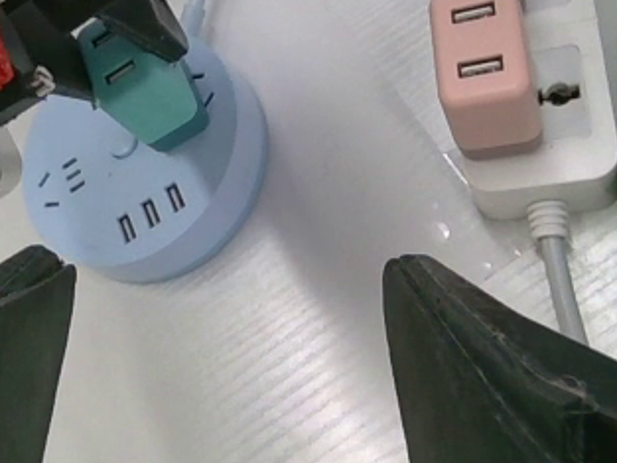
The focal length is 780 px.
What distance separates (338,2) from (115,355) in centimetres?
17.8

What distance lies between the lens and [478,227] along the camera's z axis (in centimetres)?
28.5

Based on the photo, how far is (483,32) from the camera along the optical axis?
221 millimetres

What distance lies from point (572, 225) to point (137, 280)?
0.165m

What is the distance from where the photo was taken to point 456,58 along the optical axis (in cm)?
22.2

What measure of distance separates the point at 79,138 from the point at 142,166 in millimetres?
38

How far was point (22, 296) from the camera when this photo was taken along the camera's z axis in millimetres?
117

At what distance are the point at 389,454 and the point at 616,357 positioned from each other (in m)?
0.080

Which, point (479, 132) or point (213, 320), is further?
point (213, 320)

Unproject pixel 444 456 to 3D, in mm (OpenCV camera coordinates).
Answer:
(19, 31, 113)

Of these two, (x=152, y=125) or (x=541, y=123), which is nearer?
(x=541, y=123)

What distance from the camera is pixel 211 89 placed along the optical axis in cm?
30.8

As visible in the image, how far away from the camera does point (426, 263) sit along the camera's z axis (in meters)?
0.133

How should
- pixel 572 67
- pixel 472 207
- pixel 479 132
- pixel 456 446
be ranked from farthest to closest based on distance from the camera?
pixel 472 207, pixel 572 67, pixel 479 132, pixel 456 446

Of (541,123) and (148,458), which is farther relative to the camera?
(148,458)

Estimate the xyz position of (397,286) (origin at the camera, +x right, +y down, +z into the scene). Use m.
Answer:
(0.016, 0.010, 0.142)

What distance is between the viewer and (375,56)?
0.318 m

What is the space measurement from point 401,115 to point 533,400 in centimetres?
23.4

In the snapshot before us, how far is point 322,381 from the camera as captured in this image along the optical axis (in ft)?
0.949

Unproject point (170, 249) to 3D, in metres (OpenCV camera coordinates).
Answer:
(-0.053, 0.007, 0.296)

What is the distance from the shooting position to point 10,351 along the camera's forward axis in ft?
0.364

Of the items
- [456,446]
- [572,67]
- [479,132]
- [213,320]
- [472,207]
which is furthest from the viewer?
[213,320]

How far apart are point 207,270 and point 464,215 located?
104 mm
